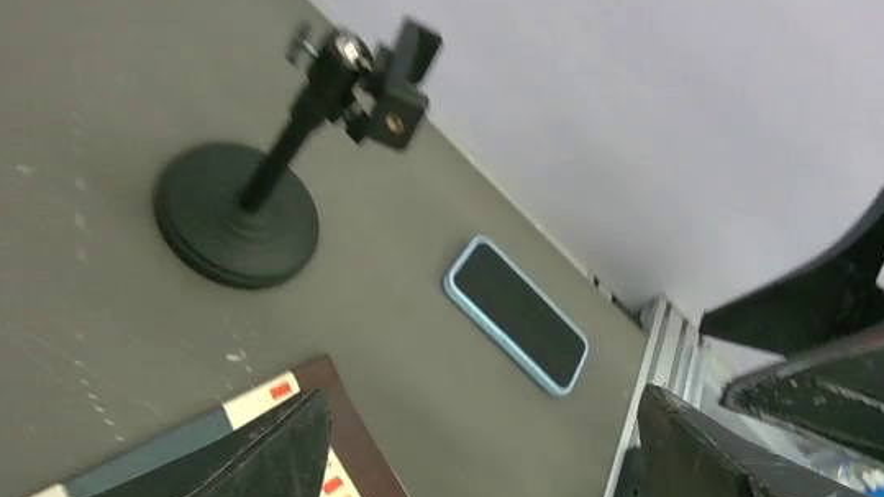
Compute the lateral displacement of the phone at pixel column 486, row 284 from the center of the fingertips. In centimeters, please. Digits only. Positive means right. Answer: 0.4
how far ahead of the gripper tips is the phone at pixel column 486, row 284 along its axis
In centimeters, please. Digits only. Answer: 31.0
